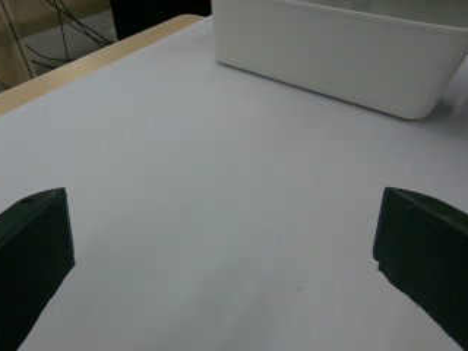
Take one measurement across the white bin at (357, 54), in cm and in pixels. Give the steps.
Physical span ≈ 26.0 cm
Edge pixels: (217, 59), (464, 59)
Apparent span = 464 - 217 = 247 px
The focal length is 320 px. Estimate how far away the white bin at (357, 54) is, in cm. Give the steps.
Depth = focal length × physical span / apparent span = 320 × 26.0 / 247 = 33.7 cm
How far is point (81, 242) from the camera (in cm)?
22.9
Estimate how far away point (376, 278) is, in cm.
20.6
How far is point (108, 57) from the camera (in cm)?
51.2
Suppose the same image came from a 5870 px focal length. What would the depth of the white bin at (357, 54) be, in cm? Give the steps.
Depth = focal length × physical span / apparent span = 5870 × 26.0 / 247 = 617.9 cm
